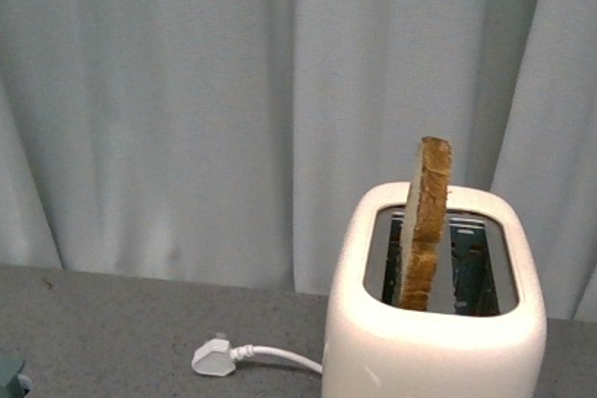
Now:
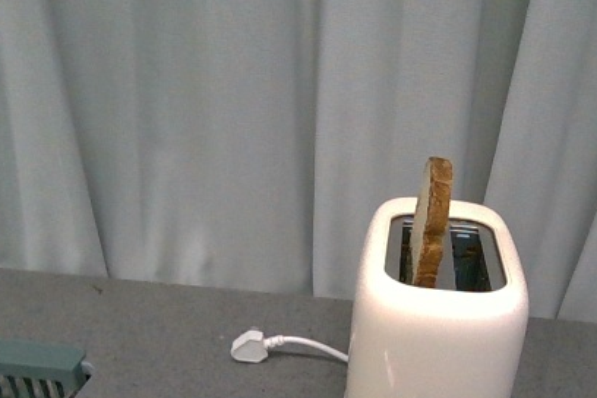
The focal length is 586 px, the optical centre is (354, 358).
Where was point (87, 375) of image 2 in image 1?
[25, 390]
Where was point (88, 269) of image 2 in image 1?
[38, 260]
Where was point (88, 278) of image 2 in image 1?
[38, 270]
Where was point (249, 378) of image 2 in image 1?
[212, 396]
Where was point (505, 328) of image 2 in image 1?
[516, 361]
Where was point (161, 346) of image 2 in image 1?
[114, 354]
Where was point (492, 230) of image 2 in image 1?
[501, 225]
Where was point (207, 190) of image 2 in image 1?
[169, 171]
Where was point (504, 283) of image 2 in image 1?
[515, 301]
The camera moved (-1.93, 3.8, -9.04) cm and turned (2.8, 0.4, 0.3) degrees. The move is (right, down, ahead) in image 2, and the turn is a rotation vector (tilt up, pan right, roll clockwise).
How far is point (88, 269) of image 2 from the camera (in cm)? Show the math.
Same point in image 1: (38, 260)
Lens distortion: small
Corrected for the turn = (38, 260) rotated by (-2.8, -0.4, -0.3) degrees = (34, 291)
Parallax in x = 34 - 88 = -54 px
Pixels from centre = 34 - 354 = -320 px
Depth = (focal length × move right - pixels from centre × move ahead) / parallax = (586 × (-1.93) - (-320) × (-9.04)) / (-54) = (-1130.98 - 2892.8) / (-54) = -4023.78 / (-54) = 74.5 cm
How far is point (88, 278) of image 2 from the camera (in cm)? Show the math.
Same point in image 1: (38, 270)
Lens distortion: small
Corrected for the turn = (38, 270) rotated by (-2.8, -0.4, -0.3) degrees = (34, 300)
Parallax in x = 34 - 88 = -54 px
Pixels from centre = 34 - 354 = -320 px
Depth = (focal length × move right - pixels from centre × move ahead) / parallax = (586 × (-1.93) - (-320) × (-9.04)) / (-54) = (-1130.98 - 2892.8) / (-54) = -4023.78 / (-54) = 74.5 cm
